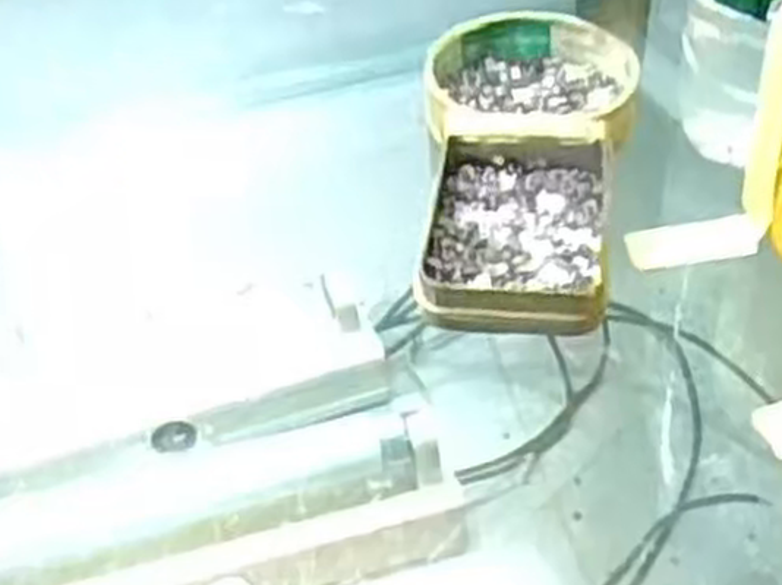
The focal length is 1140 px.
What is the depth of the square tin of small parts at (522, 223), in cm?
38.6
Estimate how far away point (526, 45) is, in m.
0.438
